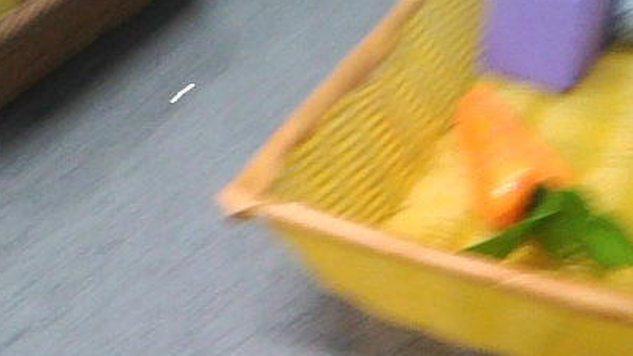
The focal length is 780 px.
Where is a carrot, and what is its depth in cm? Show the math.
Pixel: (510, 159)
Edges: (471, 182), (528, 127)
Apparent size = √((528 - 471)² + (182 - 127)²) = 79 px
Real size ≈ 4.0 cm
Depth = focal length × real size / apparent size = 780 × 4.0 / 79 = 39.5 cm
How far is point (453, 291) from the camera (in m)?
0.284
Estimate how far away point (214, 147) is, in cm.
46.5
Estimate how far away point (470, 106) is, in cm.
43.8
